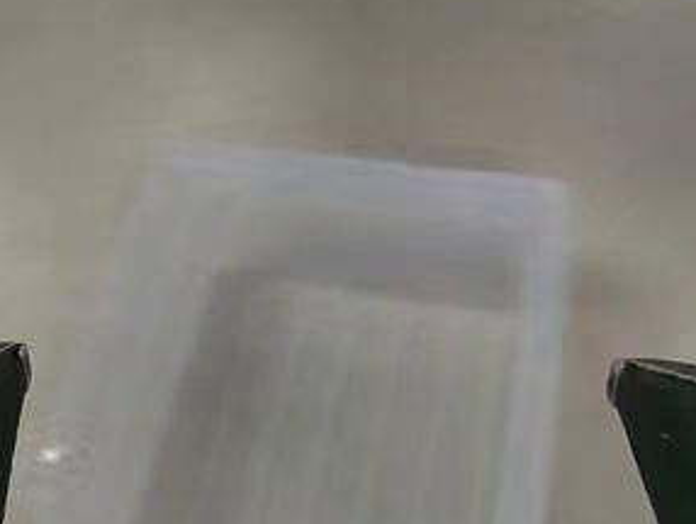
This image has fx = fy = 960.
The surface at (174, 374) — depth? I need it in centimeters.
25.6 centimeters
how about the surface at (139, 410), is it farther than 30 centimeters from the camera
no
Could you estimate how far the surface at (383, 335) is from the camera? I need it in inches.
10.2 inches
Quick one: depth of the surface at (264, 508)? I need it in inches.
9.2 inches
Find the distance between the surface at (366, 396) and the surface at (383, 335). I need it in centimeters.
1.8 centimeters
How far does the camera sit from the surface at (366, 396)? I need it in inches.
9.9 inches
